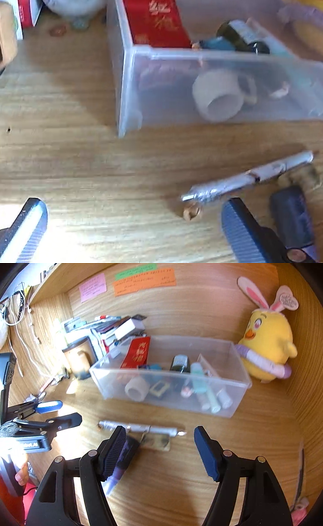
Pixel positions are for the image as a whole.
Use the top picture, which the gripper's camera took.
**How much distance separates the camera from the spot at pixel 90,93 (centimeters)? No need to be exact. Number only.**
22

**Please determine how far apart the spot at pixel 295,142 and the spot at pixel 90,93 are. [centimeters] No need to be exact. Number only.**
20

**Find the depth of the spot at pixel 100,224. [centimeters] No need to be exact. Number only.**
15

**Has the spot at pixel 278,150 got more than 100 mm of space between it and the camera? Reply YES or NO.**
YES.

